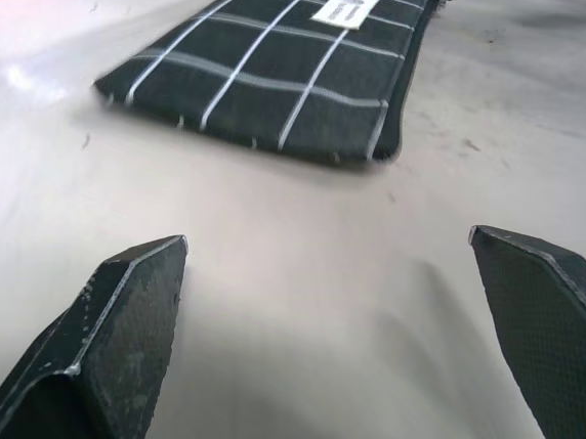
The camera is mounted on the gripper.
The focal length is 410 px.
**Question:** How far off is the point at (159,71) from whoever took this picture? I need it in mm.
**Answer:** 162 millimeters

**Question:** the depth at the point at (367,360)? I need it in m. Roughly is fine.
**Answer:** 0.09 meters

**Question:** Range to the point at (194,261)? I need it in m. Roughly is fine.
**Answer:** 0.11 meters

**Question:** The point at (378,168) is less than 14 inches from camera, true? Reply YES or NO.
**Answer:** YES

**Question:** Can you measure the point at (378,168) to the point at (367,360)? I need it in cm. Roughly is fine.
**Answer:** 7 centimeters

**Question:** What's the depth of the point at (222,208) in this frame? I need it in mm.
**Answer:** 124 millimeters

